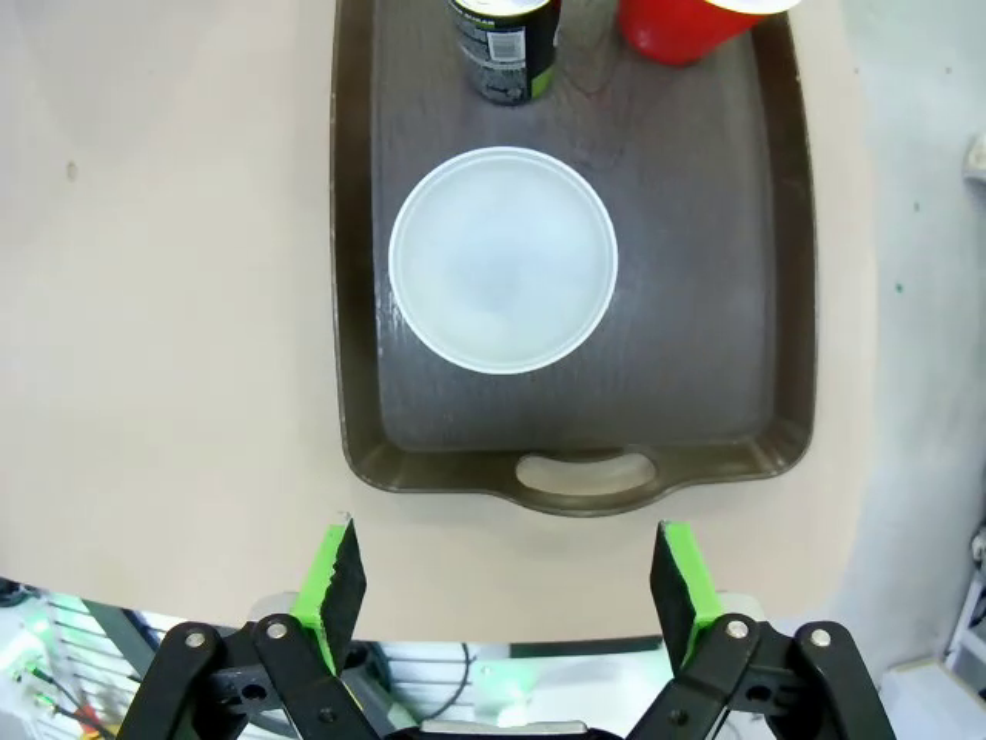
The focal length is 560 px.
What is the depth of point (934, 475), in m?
1.237
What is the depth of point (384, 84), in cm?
30.8
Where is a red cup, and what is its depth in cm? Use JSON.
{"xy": [680, 28], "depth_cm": 24.2}
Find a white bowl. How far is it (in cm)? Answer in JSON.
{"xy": [503, 259], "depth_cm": 32.2}
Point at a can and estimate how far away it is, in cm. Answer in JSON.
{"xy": [503, 47], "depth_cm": 22.3}
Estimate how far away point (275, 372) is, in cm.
34.0
